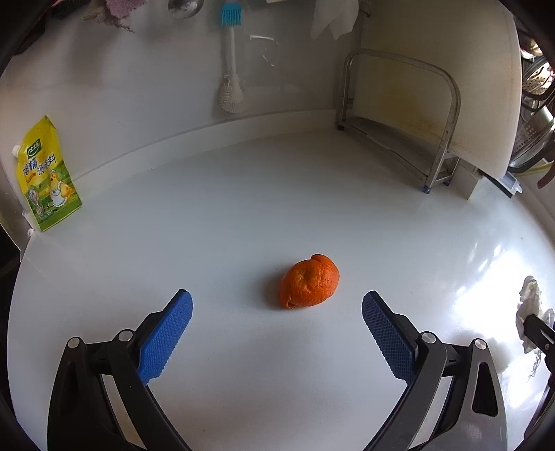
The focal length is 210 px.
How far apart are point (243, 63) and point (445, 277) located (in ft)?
1.21

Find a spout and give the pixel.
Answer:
[17,151]

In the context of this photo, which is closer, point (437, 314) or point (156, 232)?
point (437, 314)

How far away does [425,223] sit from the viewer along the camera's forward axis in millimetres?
201

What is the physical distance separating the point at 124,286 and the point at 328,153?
0.31 metres

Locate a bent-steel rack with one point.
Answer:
[450,121]

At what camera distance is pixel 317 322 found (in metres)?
0.14

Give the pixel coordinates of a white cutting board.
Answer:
(434, 52)

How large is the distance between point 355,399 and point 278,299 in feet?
0.30

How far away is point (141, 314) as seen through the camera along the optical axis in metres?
0.14

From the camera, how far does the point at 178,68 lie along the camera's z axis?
20.7 cm

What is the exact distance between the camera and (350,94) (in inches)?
12.16

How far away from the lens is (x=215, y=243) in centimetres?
18.7

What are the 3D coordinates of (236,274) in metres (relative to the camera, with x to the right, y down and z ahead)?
(-0.033, 0.034, 0.165)

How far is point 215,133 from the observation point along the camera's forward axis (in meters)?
0.30

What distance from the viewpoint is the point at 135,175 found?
0.28 m

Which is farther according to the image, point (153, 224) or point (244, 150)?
point (244, 150)

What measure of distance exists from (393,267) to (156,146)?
0.35m

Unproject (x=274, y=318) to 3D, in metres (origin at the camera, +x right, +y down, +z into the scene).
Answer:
(-0.002, 0.060, 0.140)

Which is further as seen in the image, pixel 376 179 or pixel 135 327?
pixel 376 179
